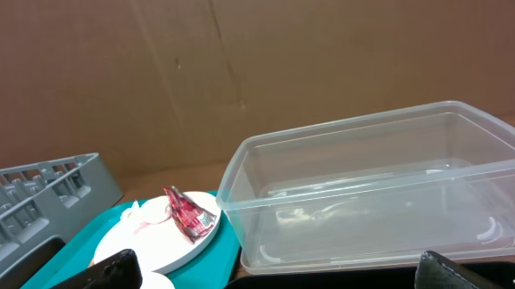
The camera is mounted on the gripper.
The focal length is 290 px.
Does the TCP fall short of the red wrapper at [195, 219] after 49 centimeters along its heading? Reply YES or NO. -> NO.
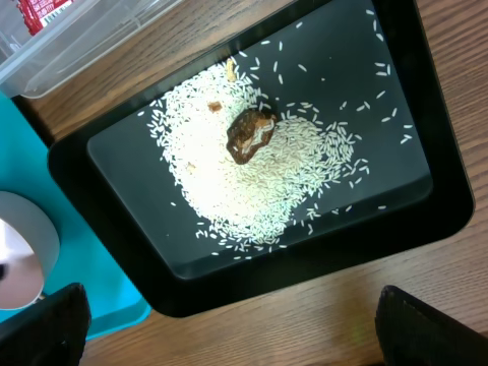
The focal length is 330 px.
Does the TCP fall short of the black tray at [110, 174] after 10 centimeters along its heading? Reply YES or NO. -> YES.
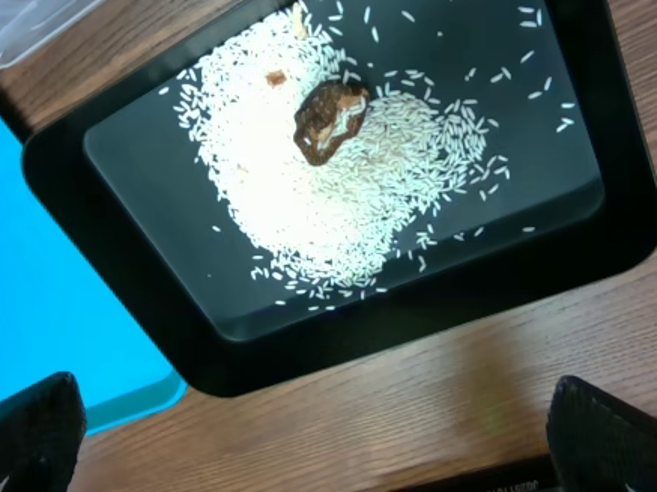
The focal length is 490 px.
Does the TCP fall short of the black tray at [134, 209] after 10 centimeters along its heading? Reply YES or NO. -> YES.
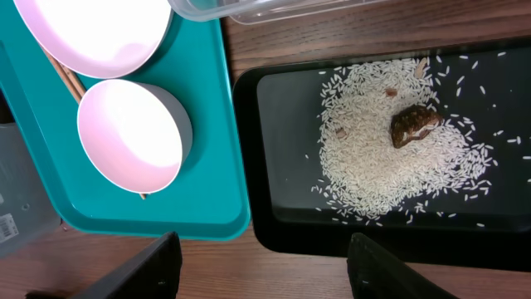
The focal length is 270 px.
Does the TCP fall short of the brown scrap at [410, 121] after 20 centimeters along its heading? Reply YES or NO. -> NO.
